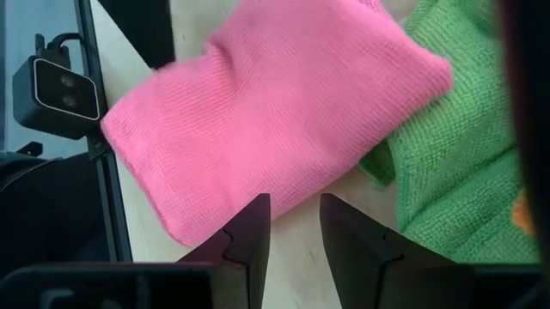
### I need to point straight at the green towel seen at x=455, y=154. How much left/right, how much up/down?
Go 2.3 inches right and 0.8 inches up.

